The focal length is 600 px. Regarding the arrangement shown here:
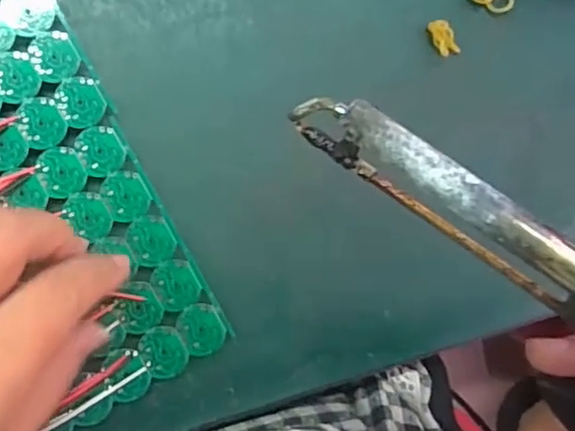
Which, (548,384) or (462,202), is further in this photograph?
(548,384)

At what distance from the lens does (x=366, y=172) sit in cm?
21.3

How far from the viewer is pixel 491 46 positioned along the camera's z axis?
30.7 cm

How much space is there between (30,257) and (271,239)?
0.11m

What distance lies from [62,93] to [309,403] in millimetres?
201

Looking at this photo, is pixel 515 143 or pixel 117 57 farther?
pixel 515 143

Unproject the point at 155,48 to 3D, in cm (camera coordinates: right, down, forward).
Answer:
(-5.9, -7.5, 26.1)

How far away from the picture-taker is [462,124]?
308 millimetres

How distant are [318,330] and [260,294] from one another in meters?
0.03

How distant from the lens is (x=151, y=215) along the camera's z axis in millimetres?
256

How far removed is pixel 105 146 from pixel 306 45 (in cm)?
10.4

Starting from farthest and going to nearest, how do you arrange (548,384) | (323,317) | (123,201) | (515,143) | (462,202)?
(515,143) > (323,317) > (123,201) > (548,384) > (462,202)

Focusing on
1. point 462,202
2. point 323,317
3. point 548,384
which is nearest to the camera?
point 462,202

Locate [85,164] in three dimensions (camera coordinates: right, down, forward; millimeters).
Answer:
(-86, -22, 248)

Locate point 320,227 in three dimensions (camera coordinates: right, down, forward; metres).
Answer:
(0.014, 0.005, 0.280)

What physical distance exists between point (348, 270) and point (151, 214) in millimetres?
95

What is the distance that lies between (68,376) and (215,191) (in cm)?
10.1

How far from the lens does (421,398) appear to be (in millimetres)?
352

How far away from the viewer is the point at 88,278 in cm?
20.4

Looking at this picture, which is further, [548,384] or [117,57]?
[117,57]

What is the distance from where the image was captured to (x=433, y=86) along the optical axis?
0.30 m

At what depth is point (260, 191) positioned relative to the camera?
274mm

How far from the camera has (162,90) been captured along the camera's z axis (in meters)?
0.26
